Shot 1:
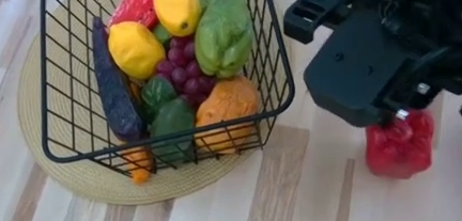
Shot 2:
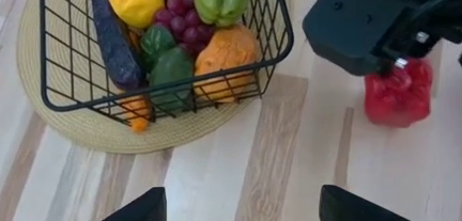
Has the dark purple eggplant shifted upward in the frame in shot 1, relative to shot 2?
No
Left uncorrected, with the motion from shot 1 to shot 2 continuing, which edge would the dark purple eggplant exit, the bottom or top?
Top
